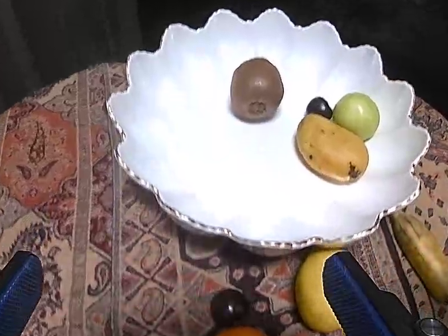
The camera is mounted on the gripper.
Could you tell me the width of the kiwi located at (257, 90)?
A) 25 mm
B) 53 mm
B)
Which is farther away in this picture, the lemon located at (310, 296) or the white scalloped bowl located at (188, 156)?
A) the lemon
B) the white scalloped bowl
B)
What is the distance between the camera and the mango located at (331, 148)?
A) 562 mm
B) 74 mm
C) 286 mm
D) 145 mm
C)
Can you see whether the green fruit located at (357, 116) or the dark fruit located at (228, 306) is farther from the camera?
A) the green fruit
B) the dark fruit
A)
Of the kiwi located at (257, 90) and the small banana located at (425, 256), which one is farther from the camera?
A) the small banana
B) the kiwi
B)
